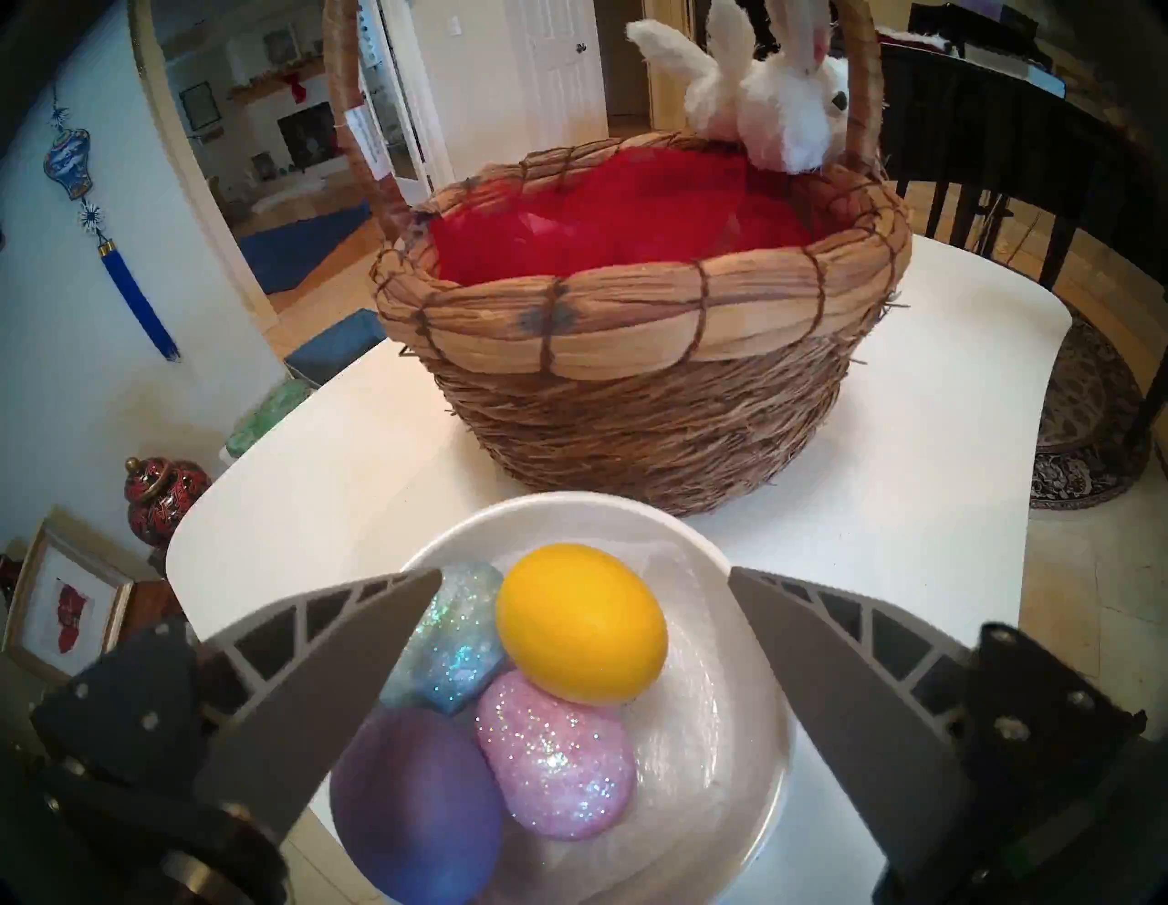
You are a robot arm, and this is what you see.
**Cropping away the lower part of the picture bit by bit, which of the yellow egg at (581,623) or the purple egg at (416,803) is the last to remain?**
the yellow egg

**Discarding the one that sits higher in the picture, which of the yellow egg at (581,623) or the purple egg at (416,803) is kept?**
the purple egg

